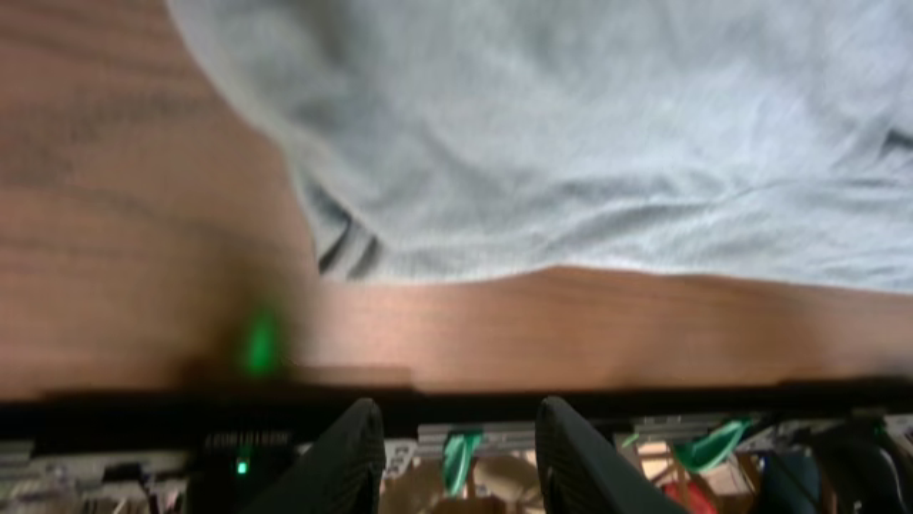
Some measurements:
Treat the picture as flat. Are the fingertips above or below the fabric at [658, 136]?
Below
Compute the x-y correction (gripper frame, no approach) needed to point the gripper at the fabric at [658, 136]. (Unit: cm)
Right 7.0 centimeters, up 3.9 centimeters
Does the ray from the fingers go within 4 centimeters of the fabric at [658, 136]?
No
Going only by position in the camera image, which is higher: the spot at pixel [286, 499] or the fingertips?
The fingertips
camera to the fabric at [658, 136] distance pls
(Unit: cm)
16.3 centimeters
